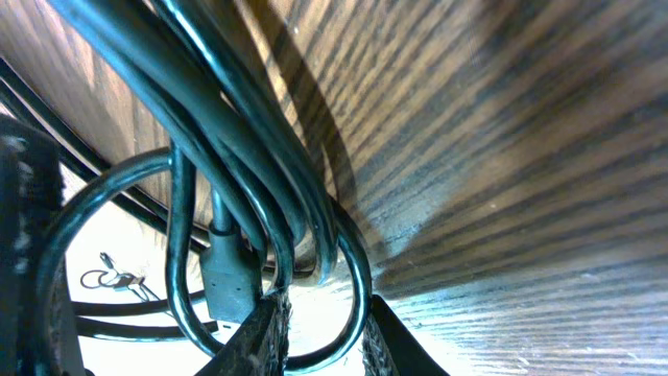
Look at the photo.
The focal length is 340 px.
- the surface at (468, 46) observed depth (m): 0.040
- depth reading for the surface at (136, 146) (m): 0.114
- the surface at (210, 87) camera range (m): 0.053
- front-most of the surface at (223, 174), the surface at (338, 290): surface at (223, 174)
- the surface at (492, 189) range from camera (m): 0.053
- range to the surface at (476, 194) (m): 0.055
